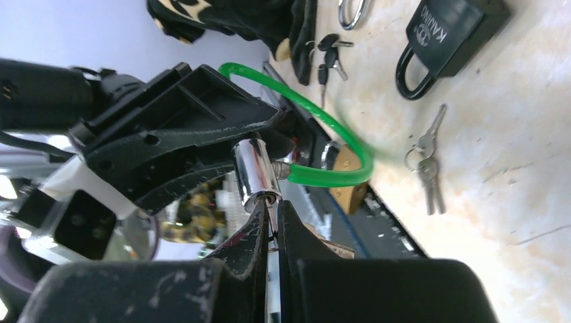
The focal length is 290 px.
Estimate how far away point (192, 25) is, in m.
0.596
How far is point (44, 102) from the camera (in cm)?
21.2
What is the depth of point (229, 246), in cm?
8.5
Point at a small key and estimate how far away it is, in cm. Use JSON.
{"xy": [332, 54], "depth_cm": 37.1}
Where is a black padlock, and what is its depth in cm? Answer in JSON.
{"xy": [452, 25], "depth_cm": 17.1}
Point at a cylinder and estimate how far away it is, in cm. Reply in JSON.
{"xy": [258, 186], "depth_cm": 14.4}
